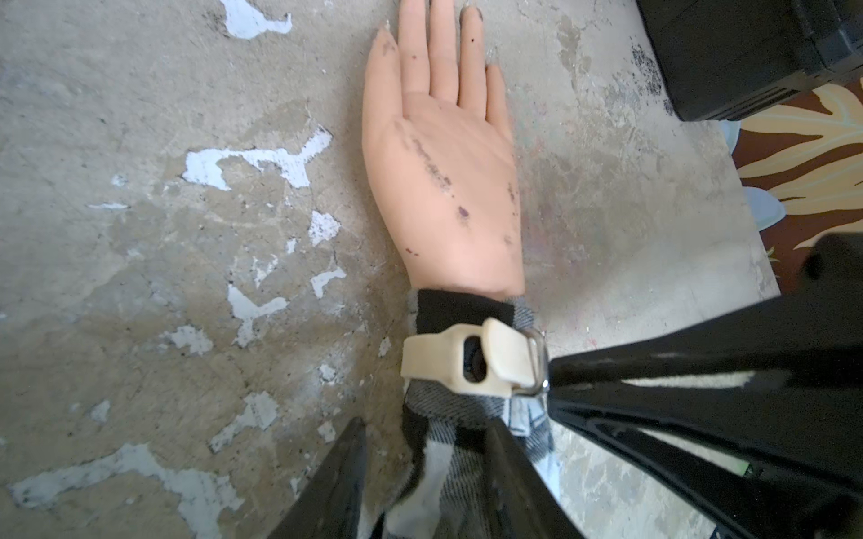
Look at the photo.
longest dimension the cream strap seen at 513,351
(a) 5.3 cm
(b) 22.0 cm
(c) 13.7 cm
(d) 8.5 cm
(a) 5.3 cm

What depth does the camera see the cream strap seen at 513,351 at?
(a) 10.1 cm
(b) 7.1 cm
(a) 10.1 cm

